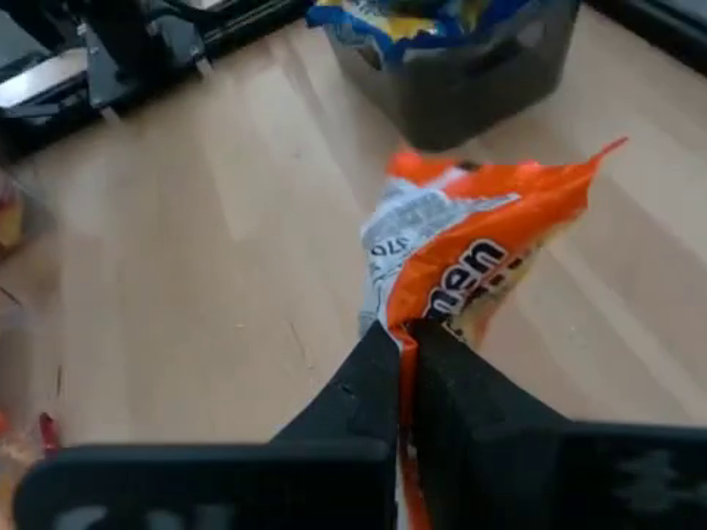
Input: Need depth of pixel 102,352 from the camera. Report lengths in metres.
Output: ~0.329 meters.
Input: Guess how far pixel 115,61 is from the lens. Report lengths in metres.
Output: ~0.474 meters.
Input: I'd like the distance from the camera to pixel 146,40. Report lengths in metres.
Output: ~0.462 meters.
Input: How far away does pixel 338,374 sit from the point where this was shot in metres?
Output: ~0.077 meters.
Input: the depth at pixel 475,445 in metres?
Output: ~0.061 meters.
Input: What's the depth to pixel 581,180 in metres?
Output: ~0.095 meters.
